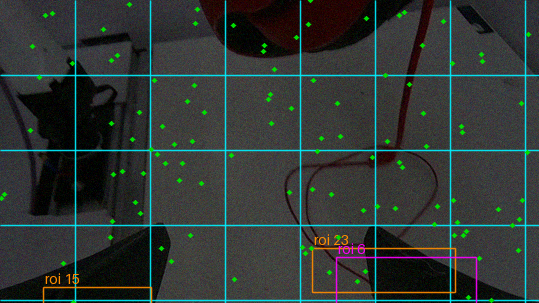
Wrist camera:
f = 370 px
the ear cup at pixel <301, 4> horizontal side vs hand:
right
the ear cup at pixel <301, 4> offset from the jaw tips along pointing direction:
6 cm
